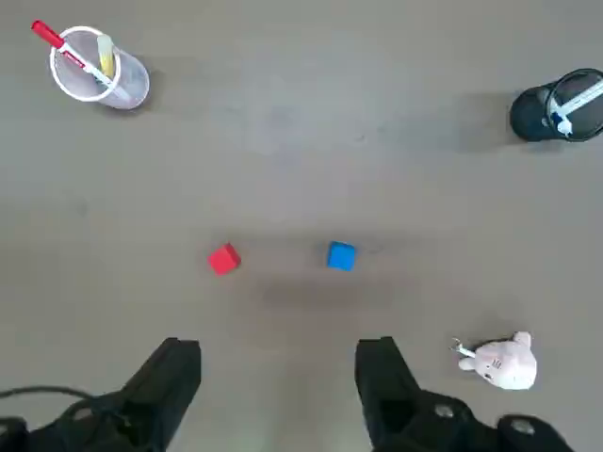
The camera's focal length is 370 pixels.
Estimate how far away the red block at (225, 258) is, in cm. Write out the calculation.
True size ≈ 4.3 cm
Edges: (212, 268), (235, 252)
Apparent size = √((235 − 212)² + (268 − 252)²) = 28 px
Distance from the camera = focal length × true size / apparent size = 370 × 4.3 / 28 = 56.8 cm
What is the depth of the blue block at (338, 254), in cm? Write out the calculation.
True size ≈ 4.3 cm
Edges: (328, 253), (355, 258)
Apparent size = √((355 − 328)² + (258 − 253)²) = 27 px
Distance from the camera = focal length × true size / apparent size = 370 × 4.3 / 27 = 58.9 cm
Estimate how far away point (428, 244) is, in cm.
59.5
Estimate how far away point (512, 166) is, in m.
0.57
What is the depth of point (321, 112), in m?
0.56
